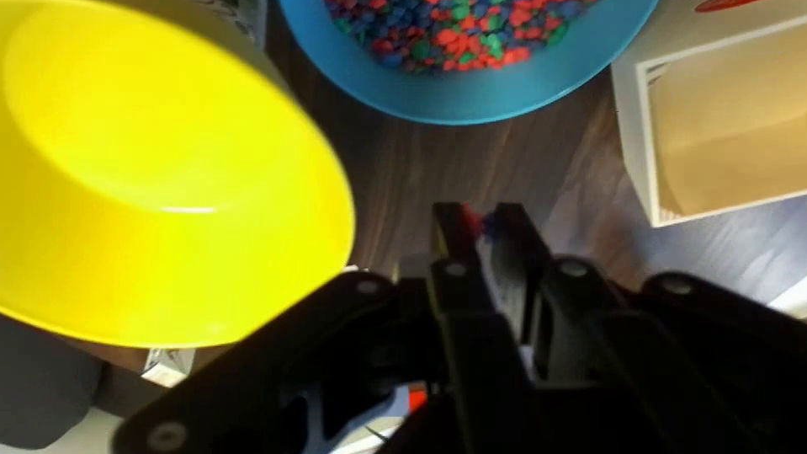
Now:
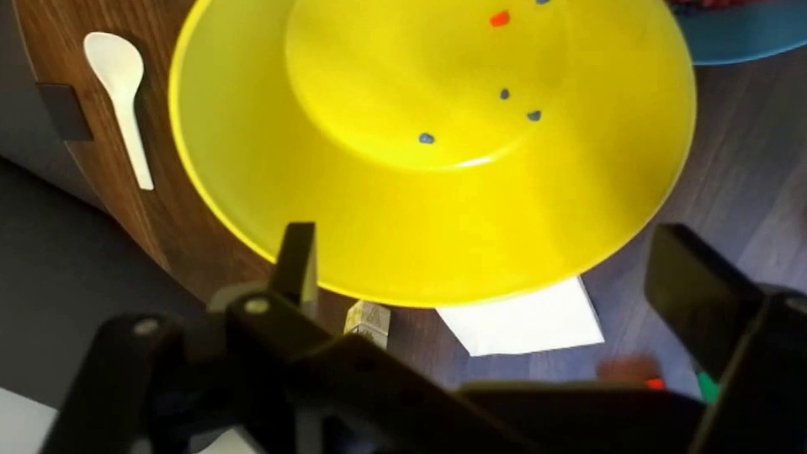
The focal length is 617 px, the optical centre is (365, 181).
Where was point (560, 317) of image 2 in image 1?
hidden
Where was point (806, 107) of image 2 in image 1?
[559, 156]
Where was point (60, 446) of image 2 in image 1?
on the gripper
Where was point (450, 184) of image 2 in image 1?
[191, 225]
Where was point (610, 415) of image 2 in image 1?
on the gripper
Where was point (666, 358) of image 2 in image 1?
hidden
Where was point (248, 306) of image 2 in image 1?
on the gripper
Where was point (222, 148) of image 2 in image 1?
out of view
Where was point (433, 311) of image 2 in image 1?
hidden
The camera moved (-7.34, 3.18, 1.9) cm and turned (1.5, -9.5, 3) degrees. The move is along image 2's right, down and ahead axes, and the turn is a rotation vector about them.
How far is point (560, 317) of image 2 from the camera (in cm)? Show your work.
In image 1: hidden, so can't triangulate
Estimated depth ≈ 54.4 cm
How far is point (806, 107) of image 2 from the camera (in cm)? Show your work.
In image 1: (559, 156)
Lens distortion: small
Without the rotation = (559, 156) rotated by (-1.5, 9.5, -3) degrees = (677, 157)
Shift in x = 677 - 806 = -129 px
Pixels from centre = 677 - 365 = 312 px
Depth = (focal length * move right - pixels from centre * move ahead) / shift = (617 * (-7.34) - 312 * 1.9) / (-129) = (-4528.78 - 592.8) / (-129) = -5121.58 / (-129) = 39.7 cm
